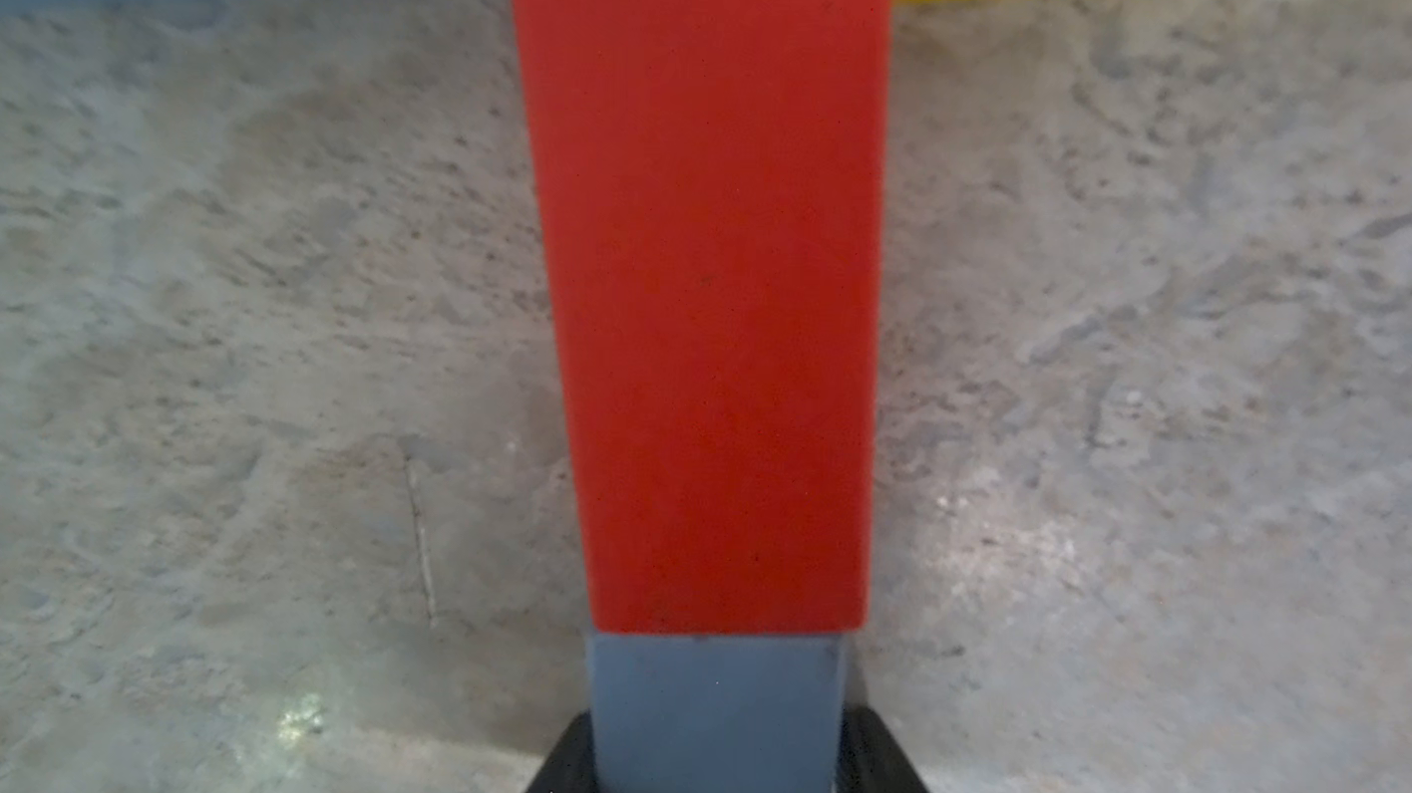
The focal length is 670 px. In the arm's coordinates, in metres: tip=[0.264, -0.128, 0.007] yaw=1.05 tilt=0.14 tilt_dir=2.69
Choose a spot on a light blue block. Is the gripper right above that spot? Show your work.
Light blue block: at (719, 713)
Where the gripper would land: (729, 732)
Gap right in the picture ≈ -0.001 m
Gap up in the picture ≈ 0.017 m
Picture right, in the arm's axes = (cos(yaw), sin(yaw)) = (cos(1.05), sin(1.05)) = (0.498, 0.867)
Picture up, in the arm's axes = (-sin(yaw), cos(yaw)) = (-0.867, 0.498)
Move = gap right * picture right + gap up * picture up = -0.001 * (0.498, 0.867) + 0.017 * (-0.867, 0.498) = (-0.015, 0.008) m
Goal = tip + move = (0.264, -0.128) + (-0.015, 0.008) = (0.249, -0.120) m
Distance to move = sqrt((-0.015)^2 + 0.008^2) = 0.017 m
Lined up (within 0.02 m)? 0.017 < 0.02, so yes
